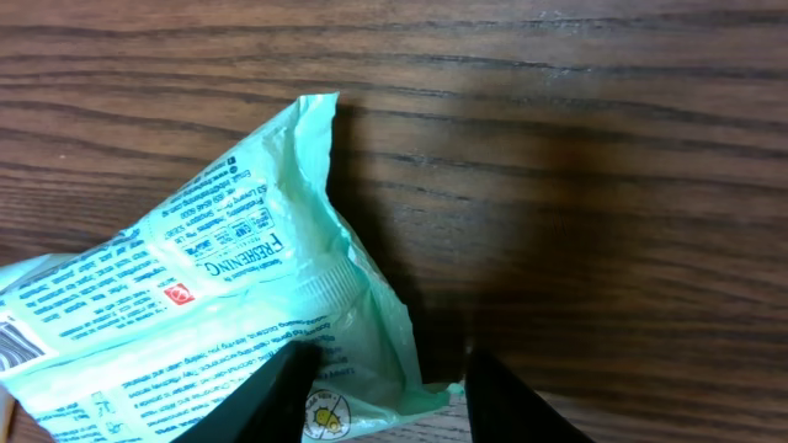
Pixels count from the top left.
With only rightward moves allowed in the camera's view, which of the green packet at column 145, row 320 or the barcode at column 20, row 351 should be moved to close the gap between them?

the barcode

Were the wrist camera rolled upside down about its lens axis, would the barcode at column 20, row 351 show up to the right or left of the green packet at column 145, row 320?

right

